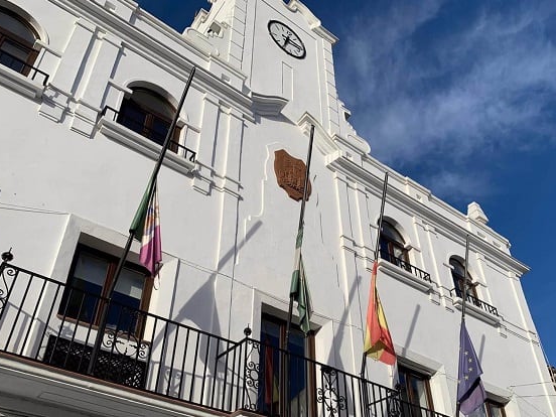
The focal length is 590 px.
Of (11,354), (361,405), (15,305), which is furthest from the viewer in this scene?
(361,405)

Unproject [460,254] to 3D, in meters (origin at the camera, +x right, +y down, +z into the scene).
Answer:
(4.44, 1.11, 14.06)

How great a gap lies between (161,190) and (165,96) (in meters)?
2.30

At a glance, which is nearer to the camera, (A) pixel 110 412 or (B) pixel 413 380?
(A) pixel 110 412

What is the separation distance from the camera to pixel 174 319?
7.46 meters

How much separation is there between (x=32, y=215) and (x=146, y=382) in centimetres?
241

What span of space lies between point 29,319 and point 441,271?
29.6 ft

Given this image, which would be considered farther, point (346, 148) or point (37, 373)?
point (346, 148)

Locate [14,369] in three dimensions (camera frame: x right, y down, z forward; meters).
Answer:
(-2.25, 1.38, 5.14)

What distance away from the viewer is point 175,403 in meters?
5.97

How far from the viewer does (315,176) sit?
38.7 feet

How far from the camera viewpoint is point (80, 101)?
8.67 m

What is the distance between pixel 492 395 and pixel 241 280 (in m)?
6.06

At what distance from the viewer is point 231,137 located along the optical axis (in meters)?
10.5

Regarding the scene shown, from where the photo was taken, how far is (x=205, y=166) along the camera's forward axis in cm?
960

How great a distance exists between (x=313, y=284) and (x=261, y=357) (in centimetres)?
200

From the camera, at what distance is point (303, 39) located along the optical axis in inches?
592

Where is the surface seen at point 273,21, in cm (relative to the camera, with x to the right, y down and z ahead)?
(-11, -455, 1432)

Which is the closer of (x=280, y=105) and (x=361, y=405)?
(x=361, y=405)

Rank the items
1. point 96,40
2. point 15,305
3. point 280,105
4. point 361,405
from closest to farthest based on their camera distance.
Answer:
point 15,305, point 361,405, point 96,40, point 280,105

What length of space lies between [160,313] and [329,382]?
2358mm

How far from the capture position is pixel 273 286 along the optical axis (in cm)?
910

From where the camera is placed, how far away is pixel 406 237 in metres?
12.9
